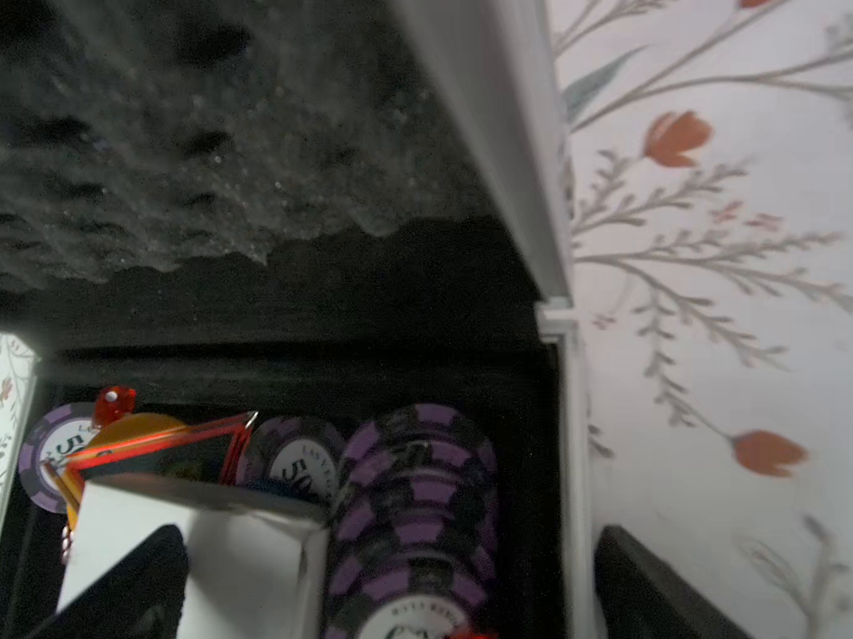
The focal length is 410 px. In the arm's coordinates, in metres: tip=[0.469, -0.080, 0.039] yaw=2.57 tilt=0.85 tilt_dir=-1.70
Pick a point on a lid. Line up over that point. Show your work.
Lid: pixel (158, 153)
Going straight down, the gripper lands at: (392, 555)
Gap right in the picture ~ -0.005 m
Gap up in the picture ~ 0.058 m
Picture right, in the arm's axes = (cos(yaw), sin(yaw)) = (cos(2.57), sin(2.57)) = (-0.841, 0.541)
Picture up, in the arm's axes = (-sin(yaw), cos(yaw)) = (-0.541, -0.841)
Move = gap right * picture right + gap up * picture up = -0.005 * (-0.841, 0.541) + 0.058 * (-0.541, -0.841) = (-0.027, -0.051) m
Target = tip + move = (0.469, -0.080) + (-0.027, -0.051) = (0.442, -0.131) m
Length of the move = sqrt((-0.027)**2 + (-0.051)**2) = 0.058 m
Lined up before the move (within 0.02 m)? 0.058 >= 0.02, so no
